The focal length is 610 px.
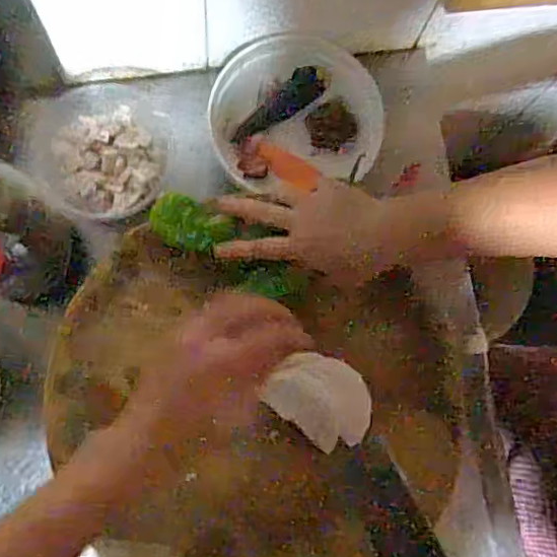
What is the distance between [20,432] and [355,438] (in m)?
0.366

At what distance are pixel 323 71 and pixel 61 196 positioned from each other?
322 mm

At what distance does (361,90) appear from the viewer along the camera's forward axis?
0.694 meters

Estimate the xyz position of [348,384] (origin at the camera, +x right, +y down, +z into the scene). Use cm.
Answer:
(6.4, 9.8, 56.8)

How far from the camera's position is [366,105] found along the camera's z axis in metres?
0.695

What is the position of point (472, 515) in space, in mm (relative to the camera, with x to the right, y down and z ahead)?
(204, 251, 659)

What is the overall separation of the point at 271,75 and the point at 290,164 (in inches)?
4.20

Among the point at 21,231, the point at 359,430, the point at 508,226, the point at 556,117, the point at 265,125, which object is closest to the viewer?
the point at 21,231

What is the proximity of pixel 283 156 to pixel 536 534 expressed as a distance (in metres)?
0.609

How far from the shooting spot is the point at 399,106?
80.6cm

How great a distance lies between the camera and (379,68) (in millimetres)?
774

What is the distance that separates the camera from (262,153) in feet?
2.280

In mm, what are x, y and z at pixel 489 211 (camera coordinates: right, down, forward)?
(212, -67, 632)

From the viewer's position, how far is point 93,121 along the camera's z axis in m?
0.646

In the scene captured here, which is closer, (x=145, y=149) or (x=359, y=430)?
(x=359, y=430)

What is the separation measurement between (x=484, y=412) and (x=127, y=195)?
1.471 feet

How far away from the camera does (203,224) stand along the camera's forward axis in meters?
0.563

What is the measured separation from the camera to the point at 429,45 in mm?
769

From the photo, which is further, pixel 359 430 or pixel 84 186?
pixel 84 186

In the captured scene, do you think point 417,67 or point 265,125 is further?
point 417,67

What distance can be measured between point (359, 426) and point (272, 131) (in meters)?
0.345

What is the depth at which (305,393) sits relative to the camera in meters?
0.554

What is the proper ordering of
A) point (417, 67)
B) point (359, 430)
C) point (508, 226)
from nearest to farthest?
point (359, 430) → point (508, 226) → point (417, 67)
